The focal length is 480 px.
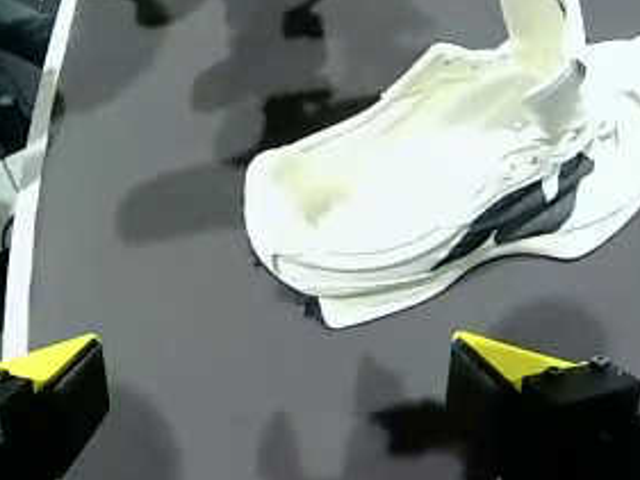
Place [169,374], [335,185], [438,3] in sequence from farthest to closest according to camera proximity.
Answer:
[438,3]
[169,374]
[335,185]

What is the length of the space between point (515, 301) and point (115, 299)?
0.286 m

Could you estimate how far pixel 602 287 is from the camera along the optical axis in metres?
0.259

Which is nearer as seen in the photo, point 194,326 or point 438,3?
point 194,326

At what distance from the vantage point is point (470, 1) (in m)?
0.358

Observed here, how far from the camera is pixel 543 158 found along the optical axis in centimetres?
19.7

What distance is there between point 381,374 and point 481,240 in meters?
0.102

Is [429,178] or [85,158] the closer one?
[429,178]

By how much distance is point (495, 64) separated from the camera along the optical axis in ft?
0.707

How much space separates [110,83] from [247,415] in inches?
14.06

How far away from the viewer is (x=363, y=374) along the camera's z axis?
0.284 meters

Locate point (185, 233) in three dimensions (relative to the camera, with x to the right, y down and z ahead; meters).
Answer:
(-0.100, -0.004, 0.354)

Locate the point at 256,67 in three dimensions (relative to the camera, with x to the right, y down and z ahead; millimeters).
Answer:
(-54, -148, 393)

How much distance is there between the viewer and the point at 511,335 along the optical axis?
0.876 feet

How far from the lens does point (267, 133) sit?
1.195 feet

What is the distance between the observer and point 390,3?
37.9 centimetres

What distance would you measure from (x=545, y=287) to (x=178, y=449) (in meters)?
0.255

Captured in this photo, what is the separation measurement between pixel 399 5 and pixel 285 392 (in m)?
0.319

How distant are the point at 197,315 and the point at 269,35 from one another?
252 mm

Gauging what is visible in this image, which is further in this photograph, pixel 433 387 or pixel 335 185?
pixel 433 387

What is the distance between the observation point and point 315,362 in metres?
0.294

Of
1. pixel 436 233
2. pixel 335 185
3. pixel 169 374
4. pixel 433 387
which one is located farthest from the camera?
pixel 169 374

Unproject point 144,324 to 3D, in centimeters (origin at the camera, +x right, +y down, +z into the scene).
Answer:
(-12.7, 6.5, 33.7)
